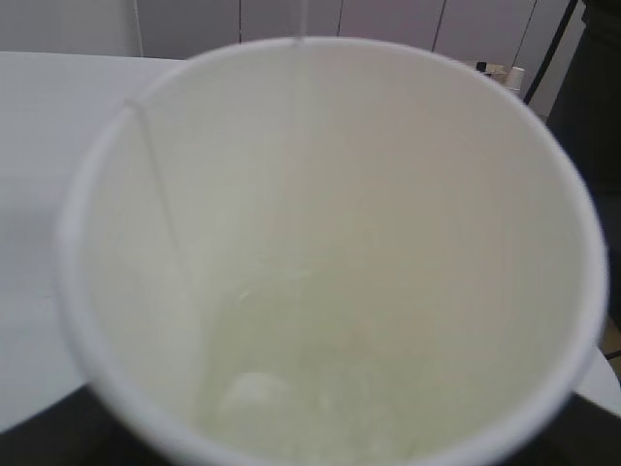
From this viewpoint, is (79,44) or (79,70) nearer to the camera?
(79,70)

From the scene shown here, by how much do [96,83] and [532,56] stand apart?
87.09 inches

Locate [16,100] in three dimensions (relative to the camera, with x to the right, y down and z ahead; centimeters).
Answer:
(-24.9, -9.9, 40.9)

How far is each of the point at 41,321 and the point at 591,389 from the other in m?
0.266

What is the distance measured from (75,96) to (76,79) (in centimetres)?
3.9

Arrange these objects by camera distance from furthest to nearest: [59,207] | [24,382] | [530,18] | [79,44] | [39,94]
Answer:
[530,18] > [79,44] > [39,94] > [59,207] > [24,382]

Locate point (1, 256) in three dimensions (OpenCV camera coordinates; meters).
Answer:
(-0.169, 0.022, 0.264)

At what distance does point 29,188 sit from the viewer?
12.35 inches

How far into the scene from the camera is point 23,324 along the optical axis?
0.229 metres

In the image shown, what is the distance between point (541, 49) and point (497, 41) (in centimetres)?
26.5

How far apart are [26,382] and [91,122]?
243mm

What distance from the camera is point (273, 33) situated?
5.844ft

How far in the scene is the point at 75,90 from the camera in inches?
17.07

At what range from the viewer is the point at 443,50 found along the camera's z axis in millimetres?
2030

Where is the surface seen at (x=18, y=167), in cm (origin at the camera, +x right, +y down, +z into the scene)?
(-20.0, -3.4, 33.1)

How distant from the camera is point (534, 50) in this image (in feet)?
7.131

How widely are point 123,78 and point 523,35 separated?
2.069 m

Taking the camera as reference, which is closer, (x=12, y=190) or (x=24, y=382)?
(x=24, y=382)

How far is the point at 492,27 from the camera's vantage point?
6.609 ft

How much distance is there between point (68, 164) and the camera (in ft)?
1.116

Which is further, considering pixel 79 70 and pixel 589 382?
pixel 79 70

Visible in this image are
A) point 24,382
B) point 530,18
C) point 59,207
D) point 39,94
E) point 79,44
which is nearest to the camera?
point 24,382

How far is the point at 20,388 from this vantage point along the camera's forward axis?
0.667ft
